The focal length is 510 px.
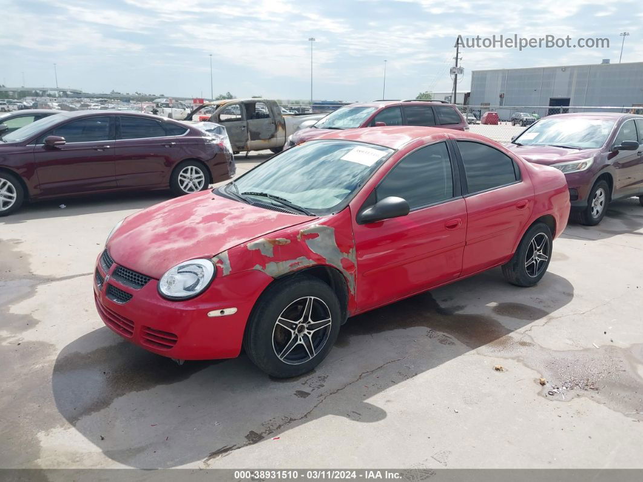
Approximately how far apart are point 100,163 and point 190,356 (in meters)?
6.13

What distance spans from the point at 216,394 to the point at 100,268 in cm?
124

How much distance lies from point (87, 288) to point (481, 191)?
383 centimetres

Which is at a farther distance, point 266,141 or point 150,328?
point 266,141

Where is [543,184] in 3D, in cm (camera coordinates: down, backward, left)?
(-56, -510, -222)

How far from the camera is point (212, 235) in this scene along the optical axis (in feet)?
11.1

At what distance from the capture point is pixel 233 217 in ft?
11.9

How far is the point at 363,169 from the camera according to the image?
3941 mm

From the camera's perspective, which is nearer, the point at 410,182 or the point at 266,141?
the point at 410,182

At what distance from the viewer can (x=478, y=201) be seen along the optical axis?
442 centimetres

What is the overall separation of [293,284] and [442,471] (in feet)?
4.52

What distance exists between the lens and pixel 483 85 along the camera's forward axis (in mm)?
78190

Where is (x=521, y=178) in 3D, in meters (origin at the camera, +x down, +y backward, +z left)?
(-0.60, -4.93, -1.93)

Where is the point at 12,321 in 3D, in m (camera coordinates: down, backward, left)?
(0.68, -4.30, 2.61)

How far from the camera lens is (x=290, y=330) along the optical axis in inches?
133

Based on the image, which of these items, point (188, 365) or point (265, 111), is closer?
point (188, 365)

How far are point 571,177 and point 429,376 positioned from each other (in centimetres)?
550

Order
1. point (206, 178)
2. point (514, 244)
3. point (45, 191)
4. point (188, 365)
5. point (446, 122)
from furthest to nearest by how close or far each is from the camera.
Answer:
point (446, 122) → point (206, 178) → point (45, 191) → point (514, 244) → point (188, 365)

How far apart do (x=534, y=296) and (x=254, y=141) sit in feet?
35.7

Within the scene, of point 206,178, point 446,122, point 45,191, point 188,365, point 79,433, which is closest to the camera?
point 79,433

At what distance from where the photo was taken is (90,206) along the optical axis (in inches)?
335

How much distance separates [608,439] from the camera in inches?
116

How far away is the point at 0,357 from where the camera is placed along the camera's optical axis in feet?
12.2
